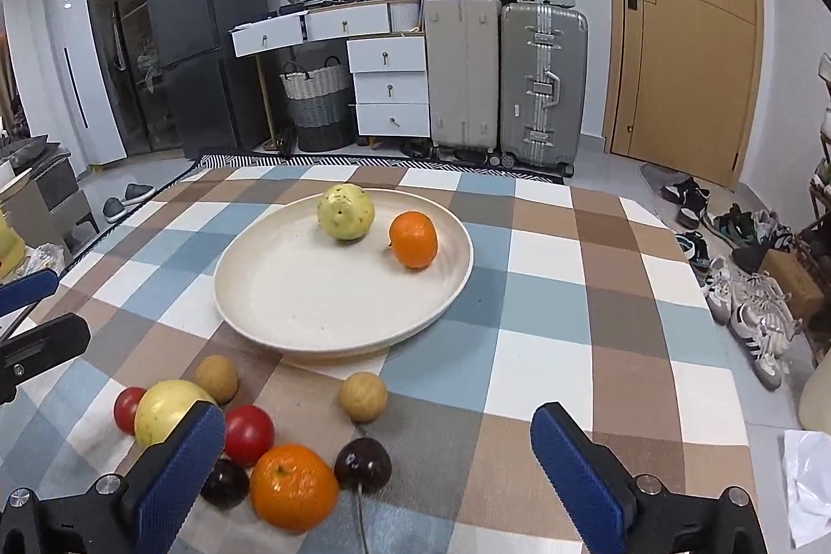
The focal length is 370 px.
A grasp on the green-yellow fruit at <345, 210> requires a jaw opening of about 0.050 m.
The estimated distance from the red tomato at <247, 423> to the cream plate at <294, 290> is 0.137 m.
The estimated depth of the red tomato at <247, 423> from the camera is 0.184 m.
